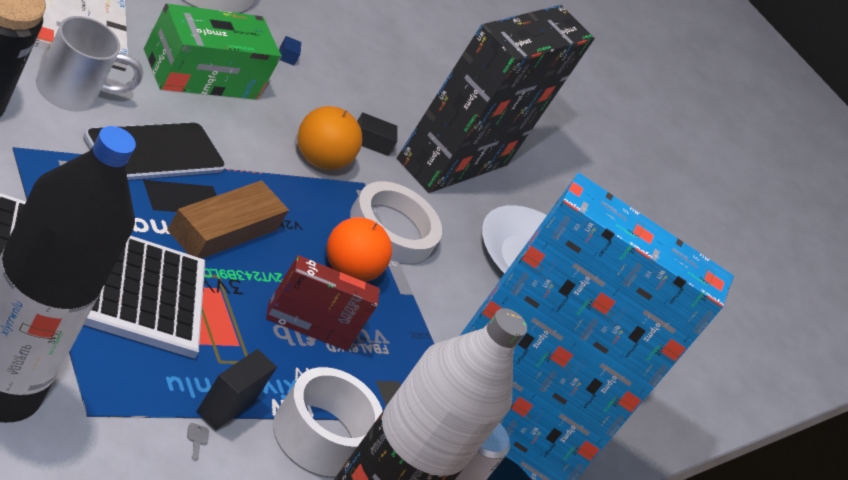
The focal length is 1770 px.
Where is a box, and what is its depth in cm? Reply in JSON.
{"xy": [322, 303], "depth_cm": 178.6}
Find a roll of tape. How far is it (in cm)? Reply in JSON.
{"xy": [313, 437], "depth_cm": 166.1}
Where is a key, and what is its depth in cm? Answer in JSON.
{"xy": [197, 437], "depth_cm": 164.7}
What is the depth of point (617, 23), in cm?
260.6
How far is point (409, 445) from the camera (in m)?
1.522
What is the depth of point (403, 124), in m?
2.165
